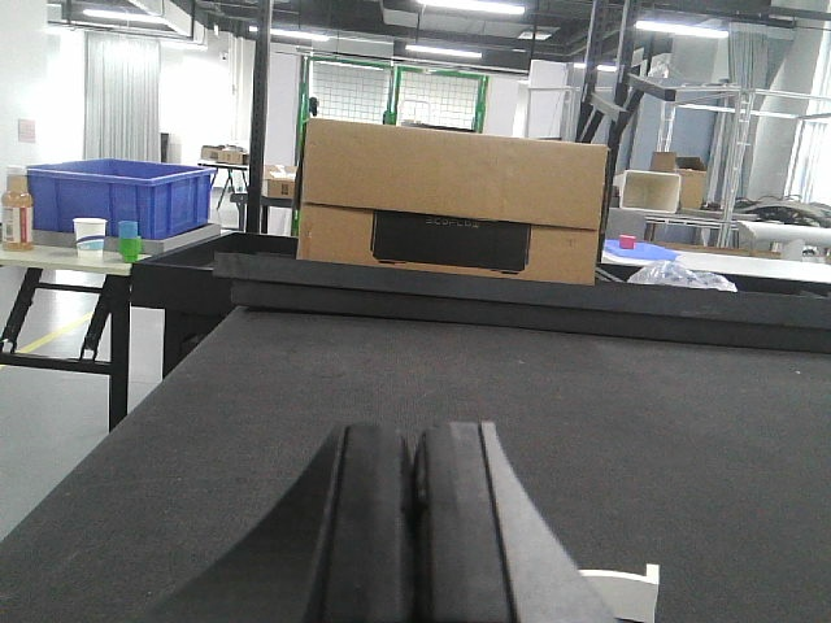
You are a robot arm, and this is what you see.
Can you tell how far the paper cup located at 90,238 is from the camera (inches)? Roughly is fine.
Around 54 in

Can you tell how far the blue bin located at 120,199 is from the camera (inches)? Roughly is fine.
Around 57 in

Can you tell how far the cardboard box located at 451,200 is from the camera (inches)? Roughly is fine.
Around 37 in

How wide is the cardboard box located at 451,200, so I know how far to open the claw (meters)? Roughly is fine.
Around 0.21 m

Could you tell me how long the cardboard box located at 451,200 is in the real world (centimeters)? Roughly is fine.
Around 45 cm

